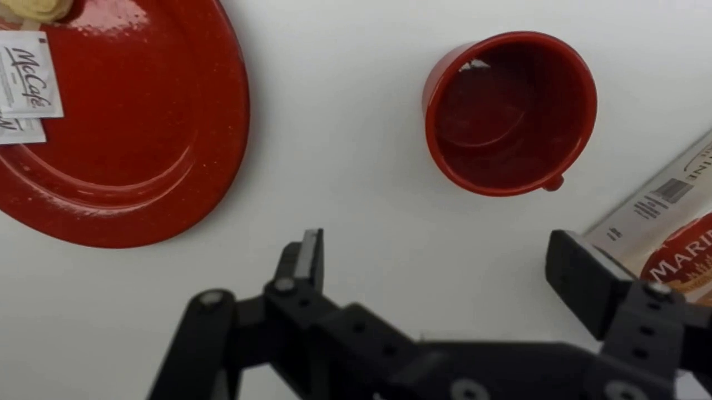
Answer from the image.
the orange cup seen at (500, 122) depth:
0.317 metres.
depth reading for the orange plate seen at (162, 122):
0.326 metres.
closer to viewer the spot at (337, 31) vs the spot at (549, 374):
The spot at (549, 374).
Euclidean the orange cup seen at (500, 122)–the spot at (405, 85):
0.080 metres.
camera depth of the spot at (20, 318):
0.414 metres.
